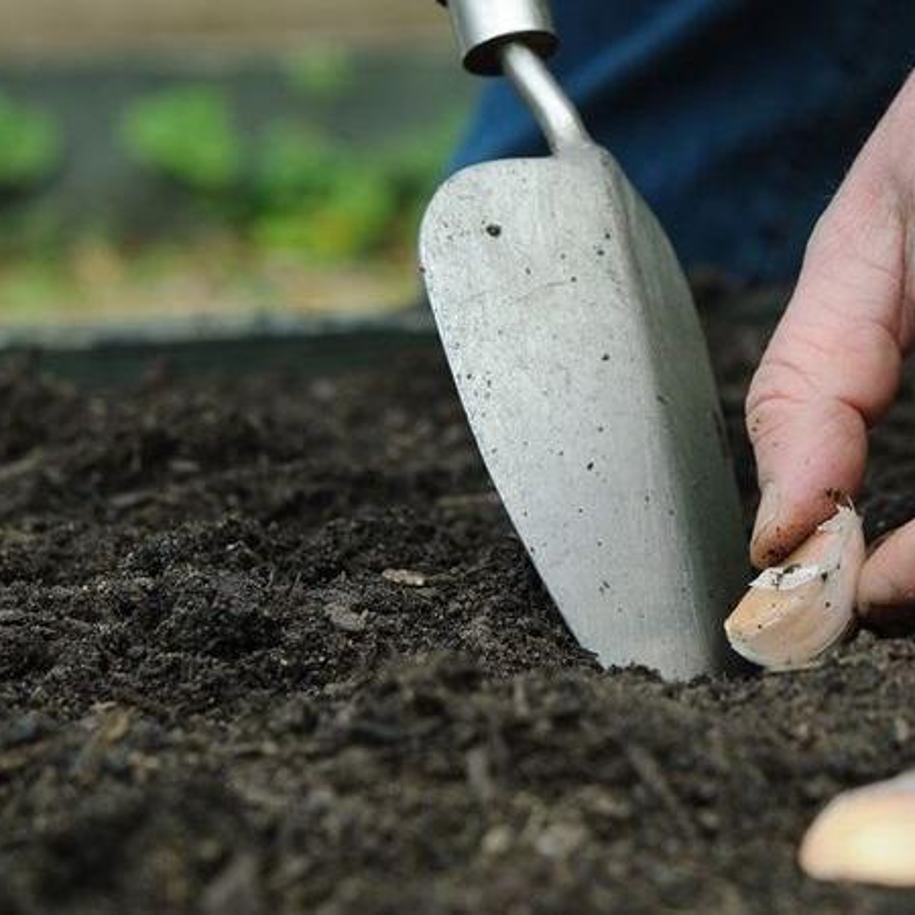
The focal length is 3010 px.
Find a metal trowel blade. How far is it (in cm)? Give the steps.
Pixel: (590, 401)
Edge pixels: (509, 161), (684, 678)
Size in pixels = √((684 - 509)² + (678 - 161)²) = 546 px
True size ≈ 8.8 cm
Distance = focal length × true size / size in pixels = 3010 × 8.8 / 546 = 48.5 cm
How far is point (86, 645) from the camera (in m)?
0.46
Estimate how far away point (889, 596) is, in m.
0.46
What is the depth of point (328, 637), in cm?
46.7
